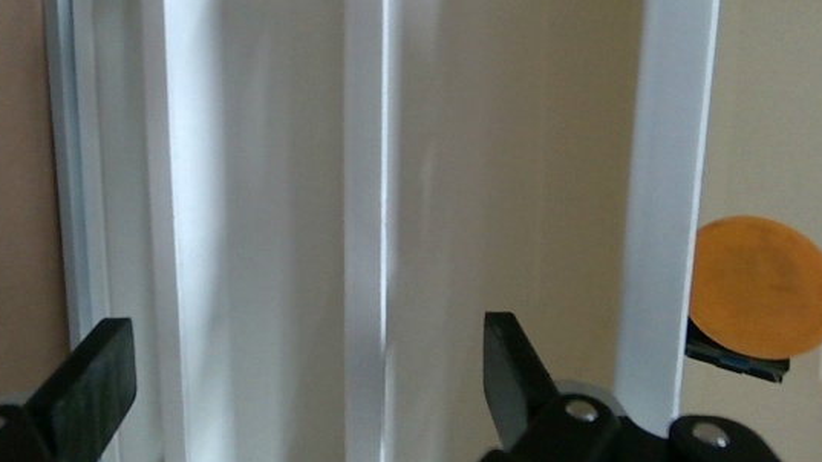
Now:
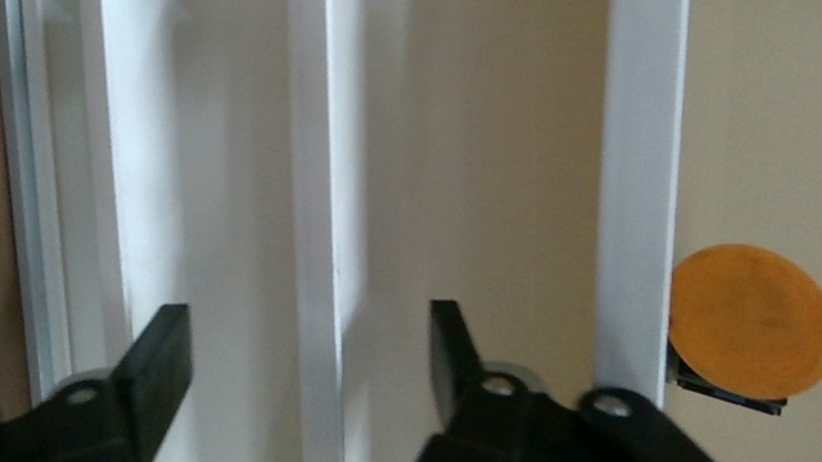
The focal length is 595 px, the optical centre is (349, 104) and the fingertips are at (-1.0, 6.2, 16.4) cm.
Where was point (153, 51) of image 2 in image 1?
[204, 27]
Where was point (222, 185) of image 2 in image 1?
[264, 155]
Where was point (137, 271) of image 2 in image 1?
[187, 246]
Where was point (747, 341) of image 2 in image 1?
[756, 305]
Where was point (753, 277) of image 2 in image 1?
[762, 246]
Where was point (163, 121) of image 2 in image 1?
[212, 92]
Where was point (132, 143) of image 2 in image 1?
[186, 118]
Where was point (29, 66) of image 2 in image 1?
[77, 43]
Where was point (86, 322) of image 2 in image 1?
[126, 294]
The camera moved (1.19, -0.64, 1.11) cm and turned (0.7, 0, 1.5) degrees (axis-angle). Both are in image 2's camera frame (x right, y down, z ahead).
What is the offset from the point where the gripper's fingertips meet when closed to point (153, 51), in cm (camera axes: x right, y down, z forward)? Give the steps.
Match in image 1: (204, 27)
Lens distortion: small
Without the rotation = (204, 27) rotated by (-0.7, 0, -1.5) degrees = (202, 38)
Disparity in x = 202 - 153 = 49 px
Pixels from centre = 202 - 349 = -147 px
Depth = (focal length · move right - pixels from centre · move ahead) / disparity = (595 · 1.19 - (-147) · 1.11) / 49 = (708.05 - (-163.17)) / 49 = 871.22 / 49 = 17.8 cm
Right of the camera = (x - centre x) · depth / focal length = (153 - 349) · 17.8 / 595 = -5.9 cm
Down from the camera = (y - centre y) · depth / focal length = (51 - 104) · 17.8 / 595 = -1.6 cm
Offset = (right, down, depth) - fingertips = (-5.9, -1.6, 17.8) - (-1.0, 6.2, 16.4) = (-4.9, -7.8, 1.4) cm
Between the fingers? no
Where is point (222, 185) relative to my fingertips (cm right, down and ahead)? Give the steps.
Match in image 1: (264, 155)
Lens distortion: small
Without the rotation = (264, 155) rotated by (-0.7, 0, -1.5) degrees = (265, 165)
Disparity in x = 265 - 222 = 43 px
Pixels from centre = 265 - 349 = -84 px
Depth = (focal length · move right - pixels from centre · move ahead) / disparity = (595 · 1.19 - (-84) · 1.11) / 43 = (708.05 - (-93.24)) / 43 = 801.29 / 43 = 18.6 cm
Right of the camera = (x - centre x) · depth / focal length = (222 - 349) · 18.6 / 595 = -4.0 cm
Down from the camera = (y - centre y) · depth / focal length = (185 - 104) · 18.6 / 595 = 2.5 cm
Offset = (right, down, depth) - fingertips = (-4.0, 2.5, 18.6) - (-1.0, 6.2, 16.4) = (-3.0, -3.7, 2.2) cm
Between the fingers? no
